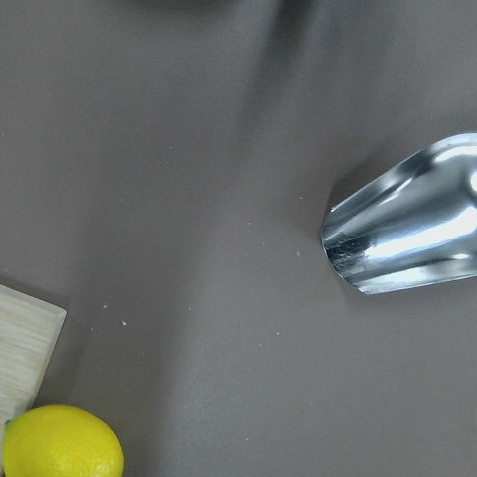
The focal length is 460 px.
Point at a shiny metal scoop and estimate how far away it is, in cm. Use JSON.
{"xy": [438, 213], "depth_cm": 32.4}
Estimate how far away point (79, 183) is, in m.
0.348
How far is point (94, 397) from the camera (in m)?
0.356
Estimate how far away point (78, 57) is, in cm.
34.3
